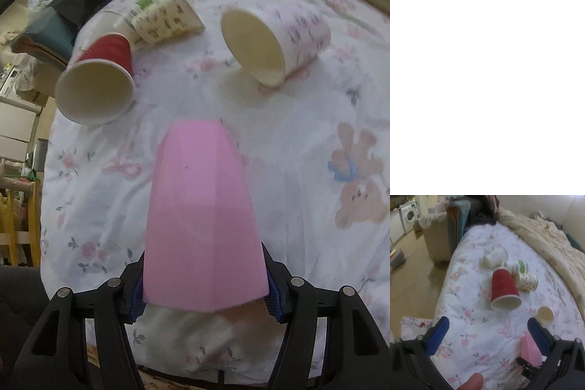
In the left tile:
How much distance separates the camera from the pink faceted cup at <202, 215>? The camera is 0.080 metres from the pink faceted cup at <202, 215>.
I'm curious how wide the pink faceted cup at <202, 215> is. Around 0.054 metres across.
